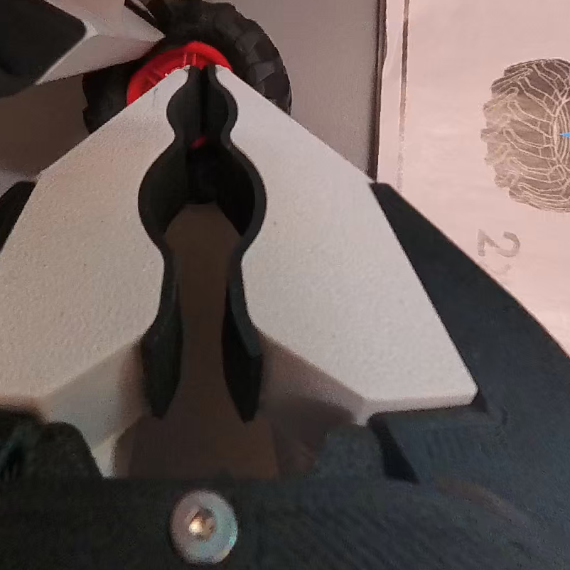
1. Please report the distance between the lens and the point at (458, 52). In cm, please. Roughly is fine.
15 centimeters
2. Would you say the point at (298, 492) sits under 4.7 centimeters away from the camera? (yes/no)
no
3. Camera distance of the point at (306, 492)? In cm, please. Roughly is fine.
6 centimeters
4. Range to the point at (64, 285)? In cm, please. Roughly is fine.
8 centimeters
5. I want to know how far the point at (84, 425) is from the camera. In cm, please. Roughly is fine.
7 centimeters
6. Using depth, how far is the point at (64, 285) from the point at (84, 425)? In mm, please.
17 millimeters
